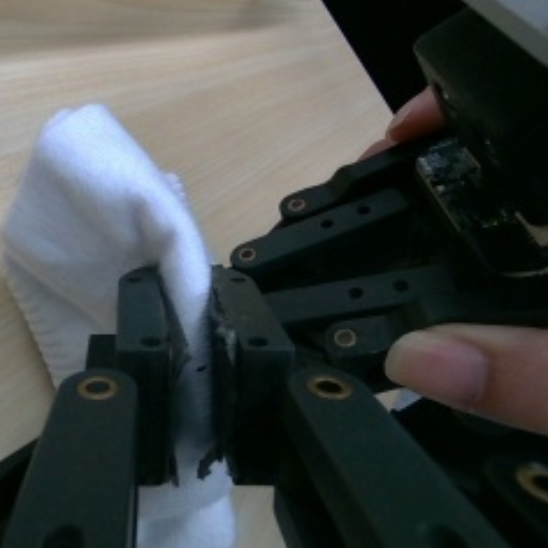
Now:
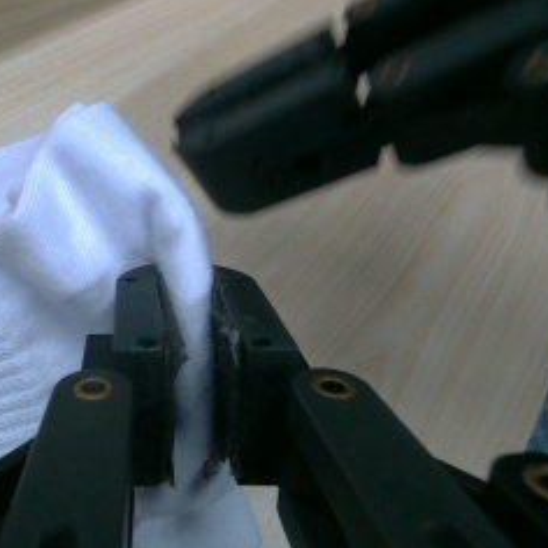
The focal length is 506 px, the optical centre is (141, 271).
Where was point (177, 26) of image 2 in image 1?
[157, 77]
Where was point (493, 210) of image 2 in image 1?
hidden
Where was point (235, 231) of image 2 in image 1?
hidden
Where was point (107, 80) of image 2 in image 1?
[100, 103]
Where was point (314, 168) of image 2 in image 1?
moved
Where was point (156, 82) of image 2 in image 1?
[137, 116]
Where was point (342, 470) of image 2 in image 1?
on the gripper
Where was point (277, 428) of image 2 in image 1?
on the gripper
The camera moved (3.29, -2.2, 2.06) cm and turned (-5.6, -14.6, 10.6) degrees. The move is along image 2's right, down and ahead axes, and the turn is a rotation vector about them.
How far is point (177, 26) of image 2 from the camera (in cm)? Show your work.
In image 1: (157, 77)
Lens distortion: small
Without the rotation = (157, 77) rotated by (5.6, 14.6, -10.6) degrees = (248, -2)
Disparity in x = 248 - 177 = 71 px
Pixels from centre = 248 - 141 = 107 px
Depth = (focal length * move right - pixels from centre * move ahead) / disparity = (506 * 3.29 - 107 * 2.06) / 71 = (1664.74 - 220.42) / 71 = 1444.32 / 71 = 20.3 cm
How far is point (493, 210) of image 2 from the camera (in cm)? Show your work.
In image 1: hidden, so can't triangulate
Estimated depth ≈ 22.6 cm
